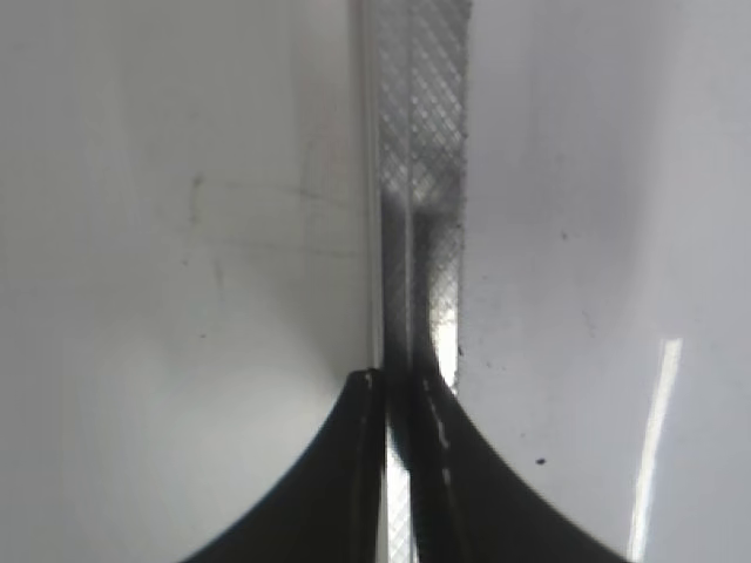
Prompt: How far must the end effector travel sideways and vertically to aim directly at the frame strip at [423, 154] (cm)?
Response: Right 0.6 cm, up 5.6 cm

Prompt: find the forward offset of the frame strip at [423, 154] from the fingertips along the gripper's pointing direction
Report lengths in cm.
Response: 1.1 cm

